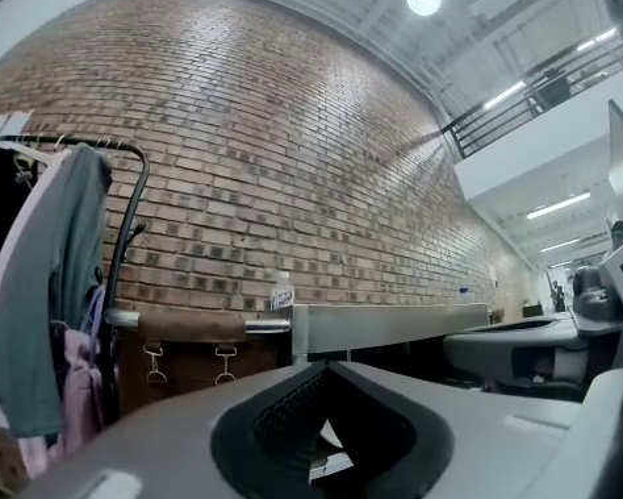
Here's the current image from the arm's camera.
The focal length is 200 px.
### Is the point at column 267, row 244 or is the point at column 397, row 227 the farther one from the camera?
The point at column 397, row 227.

### If I drew a straight line from the point at column 397, row 227 to the point at column 423, row 111, how long would it be in cm? Round it. Write numbers in words.
Two hundred ninety-nine centimetres.

### Give me the range from the camera to the point at column 405, row 216. Give it in cm. Round it. Write numbers in words.
One hundred thirty-six centimetres.

### The point at column 423, row 111: more than 600 centimetres from the lens or not? Answer yes or no.
No.

